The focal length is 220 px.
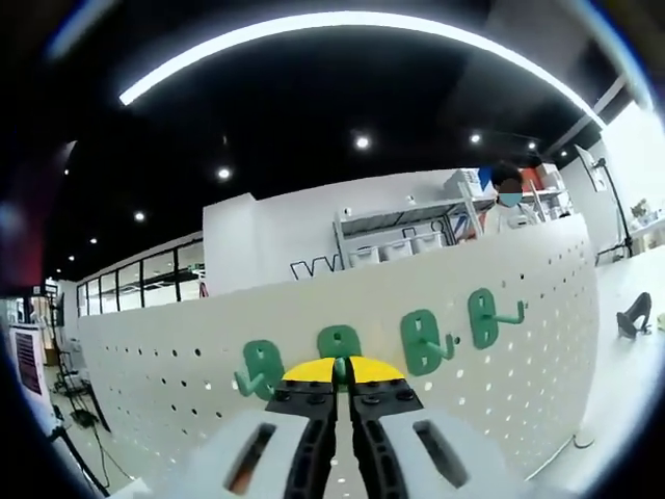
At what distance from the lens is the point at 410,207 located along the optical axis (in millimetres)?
2177

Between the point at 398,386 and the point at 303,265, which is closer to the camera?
the point at 398,386

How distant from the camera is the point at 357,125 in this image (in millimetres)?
2229

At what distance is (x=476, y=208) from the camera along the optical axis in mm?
2348

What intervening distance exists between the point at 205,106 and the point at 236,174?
108.1cm

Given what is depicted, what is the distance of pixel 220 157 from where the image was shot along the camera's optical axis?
87.02 inches

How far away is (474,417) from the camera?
11.2 centimetres

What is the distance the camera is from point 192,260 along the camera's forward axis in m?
3.093

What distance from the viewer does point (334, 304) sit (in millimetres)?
130

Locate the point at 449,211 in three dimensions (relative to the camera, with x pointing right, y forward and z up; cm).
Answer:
(143.6, 254.4, 55.7)

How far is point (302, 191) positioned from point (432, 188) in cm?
182.6

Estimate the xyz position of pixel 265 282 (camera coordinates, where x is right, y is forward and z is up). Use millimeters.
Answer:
(-854, 2471, -323)

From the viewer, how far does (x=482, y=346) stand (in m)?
0.124

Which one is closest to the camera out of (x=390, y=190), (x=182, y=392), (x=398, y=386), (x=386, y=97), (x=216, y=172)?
(x=398, y=386)

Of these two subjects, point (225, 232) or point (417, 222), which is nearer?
point (225, 232)

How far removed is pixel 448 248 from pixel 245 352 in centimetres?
15.2

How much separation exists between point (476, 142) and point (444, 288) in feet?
12.219
